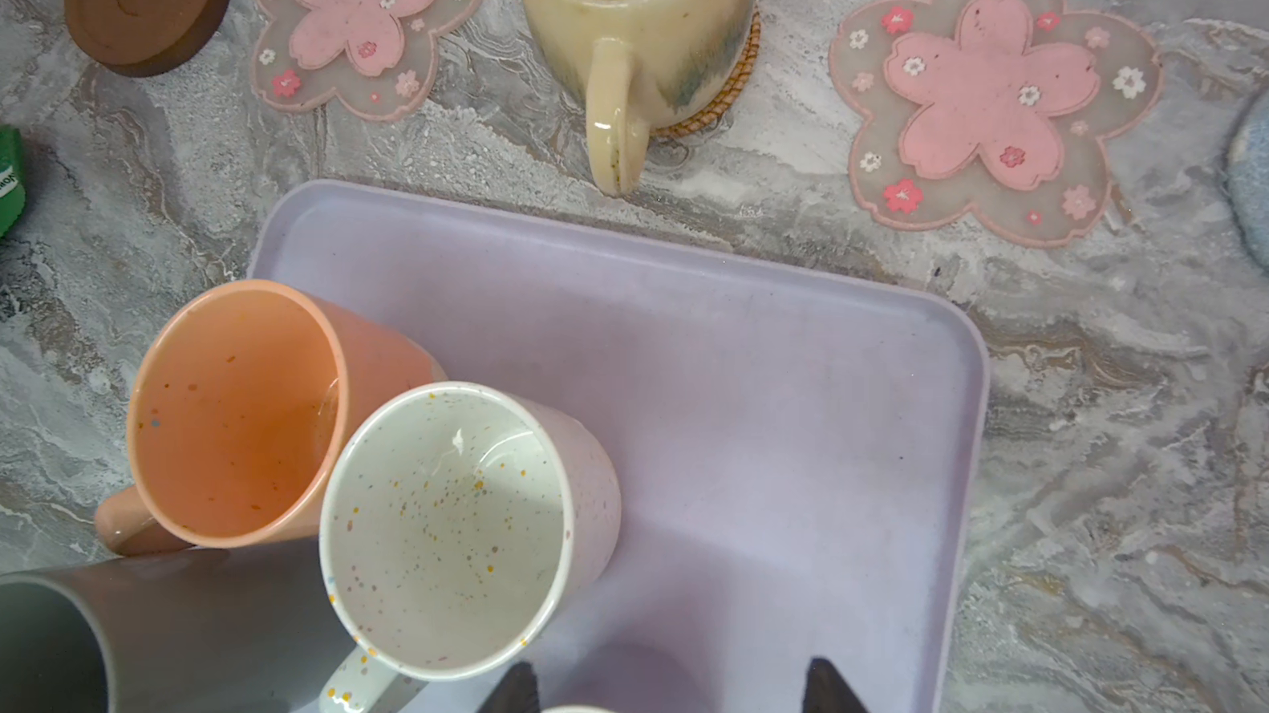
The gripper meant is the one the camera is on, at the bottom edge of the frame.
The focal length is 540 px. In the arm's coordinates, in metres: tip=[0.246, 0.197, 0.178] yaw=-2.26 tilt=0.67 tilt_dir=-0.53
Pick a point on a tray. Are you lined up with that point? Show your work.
Tray: pixel (768, 414)
Where the gripper would land if lowered vertically: (709, 574)
Error right in the picture ≈ 0.029 m
Error up in the picture ≈ 0.070 m
Picture right, in the arm's axes = (cos(yaw), sin(yaw)) = (cos(-2.26), sin(-2.26)) = (-0.636, -0.772)
Picture up, in the arm's axes = (-sin(yaw), cos(yaw)) = (0.772, -0.636)
Move = error right * picture right + error up * picture up = 0.029 * (-0.636, -0.772) + 0.070 * (0.772, -0.636) = (0.036, -0.067) m
Goal = tip + move = (0.246, 0.197) + (0.036, -0.067) = (0.282, 0.130) m
Length of the move = sqrt(0.036^2 + (-0.067)^2) = 0.076 m
Lined up (within 0.02 m)? 0.076 >= 0.02, so no
